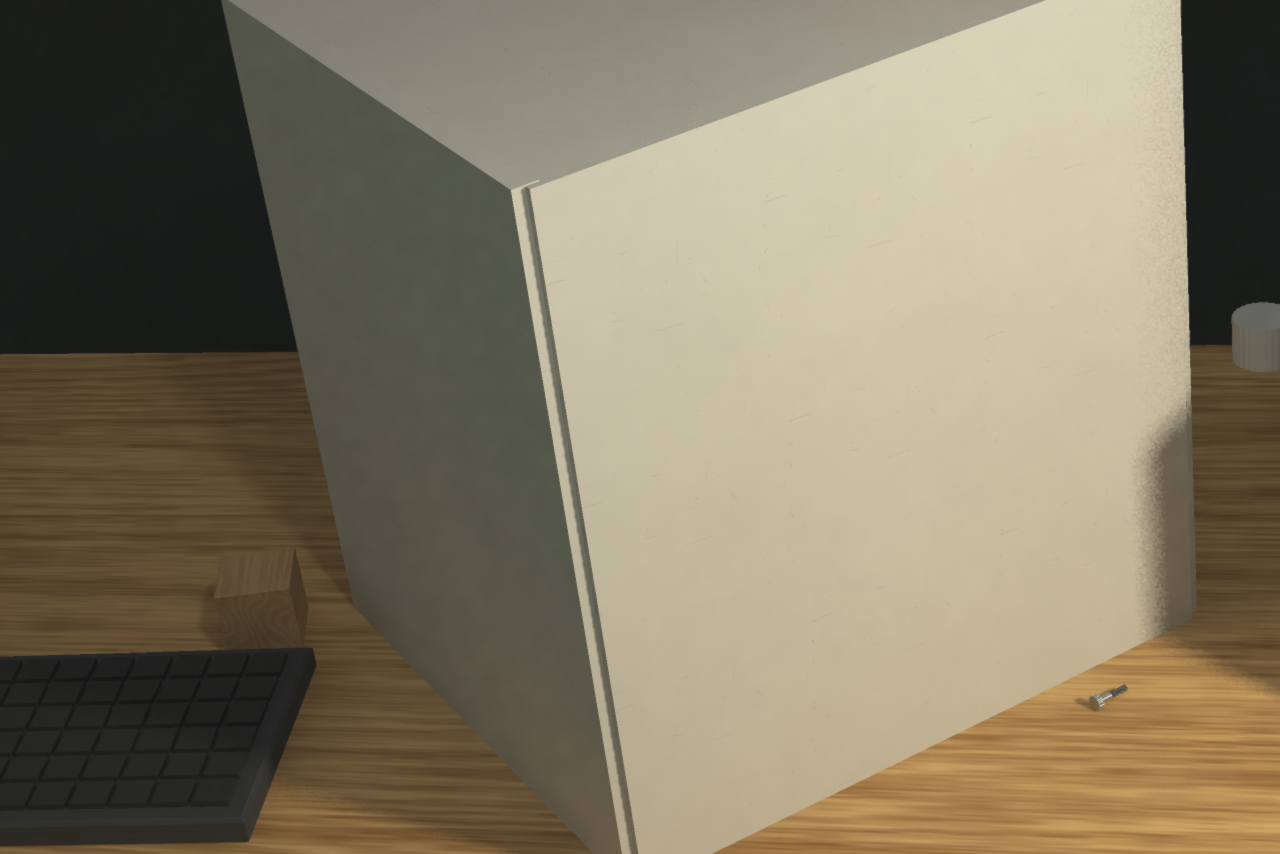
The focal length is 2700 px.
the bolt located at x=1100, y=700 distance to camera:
118.3 cm.
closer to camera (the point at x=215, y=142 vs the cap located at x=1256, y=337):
The cap located at x=1256, y=337.
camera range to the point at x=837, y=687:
113.7 cm.
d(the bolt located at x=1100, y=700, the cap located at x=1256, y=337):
30.3 cm.
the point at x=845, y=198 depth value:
103.7 cm.
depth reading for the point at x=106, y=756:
122.3 cm.
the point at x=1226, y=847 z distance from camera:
109.9 cm.
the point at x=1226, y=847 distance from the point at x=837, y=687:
17.2 cm.
